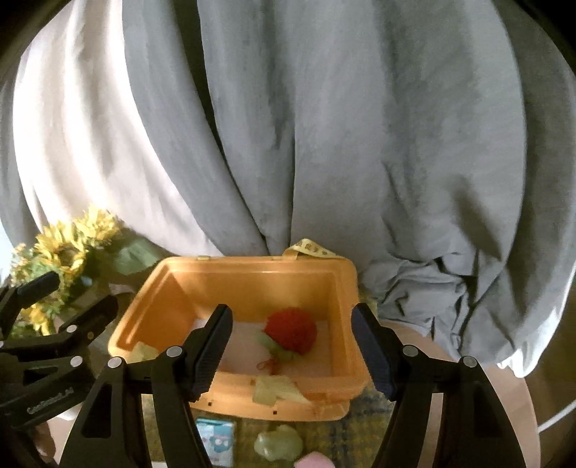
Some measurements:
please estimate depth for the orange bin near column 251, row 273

31.3 cm

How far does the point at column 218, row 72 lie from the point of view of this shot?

18.0 cm

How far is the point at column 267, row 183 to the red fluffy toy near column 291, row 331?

20.4 cm

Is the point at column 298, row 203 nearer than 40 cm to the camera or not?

yes

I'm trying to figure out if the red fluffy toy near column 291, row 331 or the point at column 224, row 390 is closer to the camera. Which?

the point at column 224, row 390

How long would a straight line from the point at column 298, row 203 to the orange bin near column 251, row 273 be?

11.9 cm

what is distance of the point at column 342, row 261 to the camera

29.8 cm

